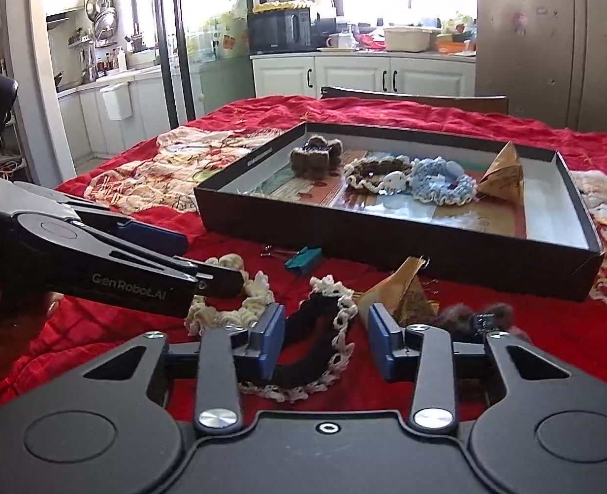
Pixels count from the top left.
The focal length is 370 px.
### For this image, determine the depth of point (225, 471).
4.6 cm, roughly.

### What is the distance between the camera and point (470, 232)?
21.1 cm, roughly.

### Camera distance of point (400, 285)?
Around 18.7 cm.

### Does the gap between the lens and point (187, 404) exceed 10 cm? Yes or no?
Yes

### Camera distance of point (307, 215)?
26.2 cm, roughly.

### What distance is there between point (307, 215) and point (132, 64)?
They're about 378.7 cm apart.

